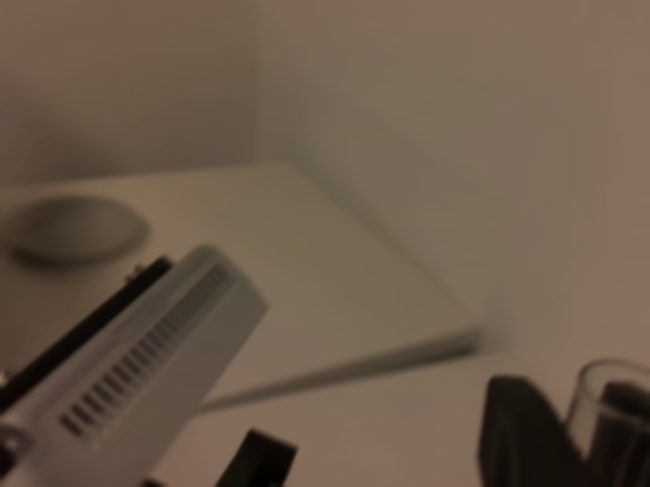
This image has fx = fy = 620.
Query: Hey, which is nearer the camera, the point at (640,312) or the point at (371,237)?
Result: the point at (640,312)
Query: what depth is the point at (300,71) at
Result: ~894mm
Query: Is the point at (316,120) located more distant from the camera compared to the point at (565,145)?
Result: yep
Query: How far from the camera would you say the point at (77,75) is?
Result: ~922mm
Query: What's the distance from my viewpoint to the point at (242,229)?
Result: ~805mm
